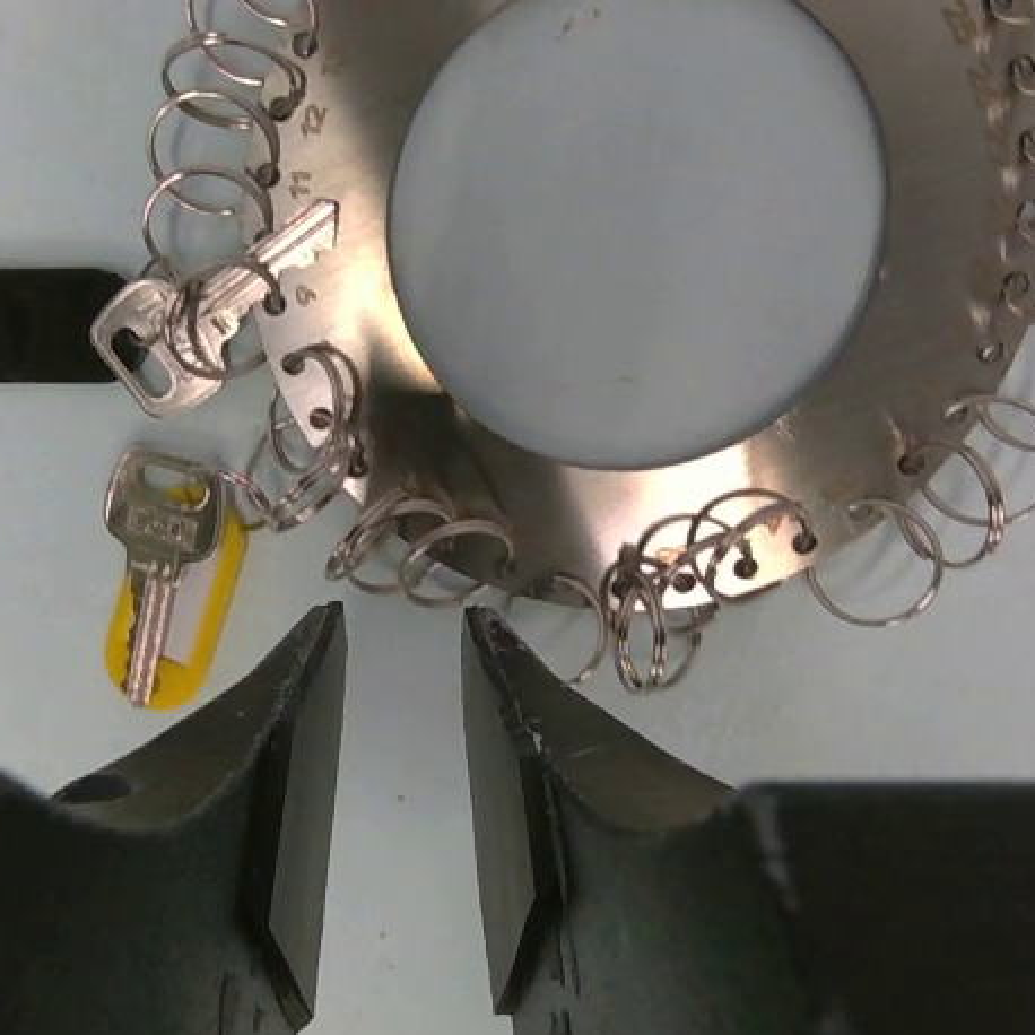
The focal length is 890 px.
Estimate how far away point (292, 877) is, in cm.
8.7
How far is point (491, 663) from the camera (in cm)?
11.5
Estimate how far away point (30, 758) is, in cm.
19.2
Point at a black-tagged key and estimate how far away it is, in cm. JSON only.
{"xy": [14, 324], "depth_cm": 16.9}
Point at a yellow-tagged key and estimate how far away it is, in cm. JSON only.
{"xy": [163, 581], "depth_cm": 17.7}
